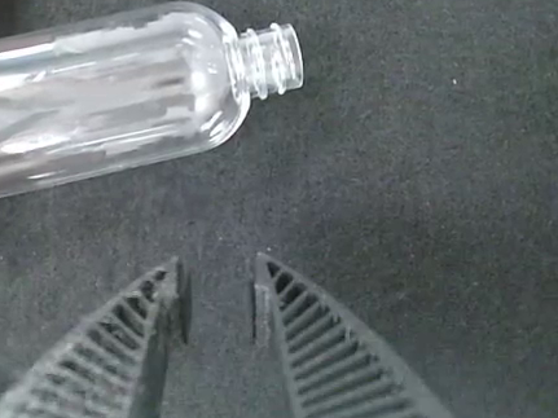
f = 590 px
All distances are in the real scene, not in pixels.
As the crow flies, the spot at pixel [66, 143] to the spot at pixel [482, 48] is 13.6 cm.
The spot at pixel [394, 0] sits 20.0 cm from the camera.
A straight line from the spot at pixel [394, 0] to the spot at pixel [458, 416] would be 13.4 cm long.
